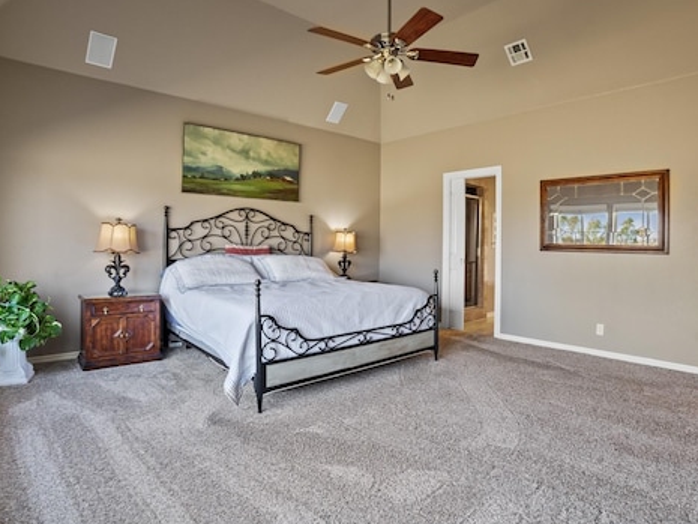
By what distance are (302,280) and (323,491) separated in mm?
3157

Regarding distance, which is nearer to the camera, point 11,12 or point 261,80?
point 11,12

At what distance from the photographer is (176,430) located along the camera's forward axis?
285 centimetres

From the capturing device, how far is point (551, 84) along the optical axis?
4.77 metres

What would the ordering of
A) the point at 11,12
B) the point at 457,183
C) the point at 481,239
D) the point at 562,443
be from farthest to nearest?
the point at 481,239 → the point at 457,183 → the point at 11,12 → the point at 562,443

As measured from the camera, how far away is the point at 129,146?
4.79 meters

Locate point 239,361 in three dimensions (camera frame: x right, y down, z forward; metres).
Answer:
(-0.78, 0.71, 3.14)

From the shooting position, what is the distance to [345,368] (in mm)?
3626

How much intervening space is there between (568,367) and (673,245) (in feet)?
5.20

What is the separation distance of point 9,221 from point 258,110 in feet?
9.68

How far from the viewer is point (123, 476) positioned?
2271 mm

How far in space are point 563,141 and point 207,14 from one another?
4.08m

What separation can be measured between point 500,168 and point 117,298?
4.65 meters

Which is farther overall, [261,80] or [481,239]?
[481,239]

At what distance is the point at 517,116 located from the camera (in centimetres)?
532

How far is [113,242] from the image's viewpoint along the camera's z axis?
441cm

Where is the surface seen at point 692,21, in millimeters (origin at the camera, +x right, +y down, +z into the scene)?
(2988, -2088, 3650)

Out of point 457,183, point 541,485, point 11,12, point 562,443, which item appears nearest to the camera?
point 541,485

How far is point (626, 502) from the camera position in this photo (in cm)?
204

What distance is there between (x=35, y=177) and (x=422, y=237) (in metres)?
4.77

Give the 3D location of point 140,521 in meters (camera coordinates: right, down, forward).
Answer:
(-0.90, 1.12, 1.91)

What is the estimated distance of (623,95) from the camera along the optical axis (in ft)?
14.6

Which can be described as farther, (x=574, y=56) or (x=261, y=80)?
(x=261, y=80)
